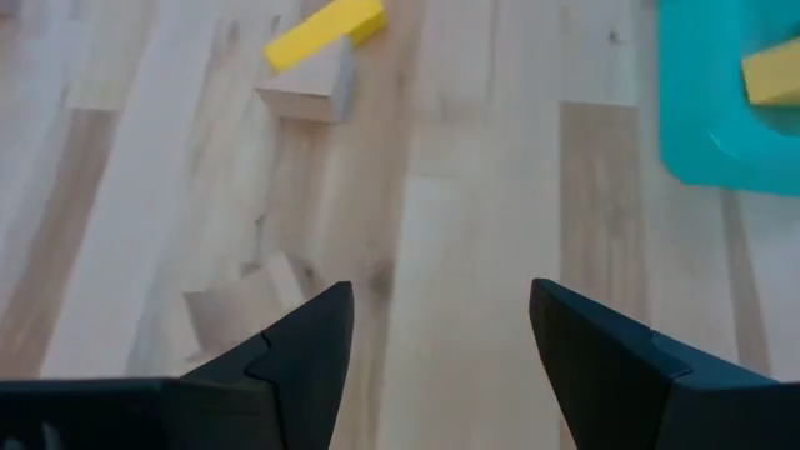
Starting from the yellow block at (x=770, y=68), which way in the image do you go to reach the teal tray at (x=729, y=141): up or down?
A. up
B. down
B
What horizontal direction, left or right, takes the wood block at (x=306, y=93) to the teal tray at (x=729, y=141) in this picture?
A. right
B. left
A
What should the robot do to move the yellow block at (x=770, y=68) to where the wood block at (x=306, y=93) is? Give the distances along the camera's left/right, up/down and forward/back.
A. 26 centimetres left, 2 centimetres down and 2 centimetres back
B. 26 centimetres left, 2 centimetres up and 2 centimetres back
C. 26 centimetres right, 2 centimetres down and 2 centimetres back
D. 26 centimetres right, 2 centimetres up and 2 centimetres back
A
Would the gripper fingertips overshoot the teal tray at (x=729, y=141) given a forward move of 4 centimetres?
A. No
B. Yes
A
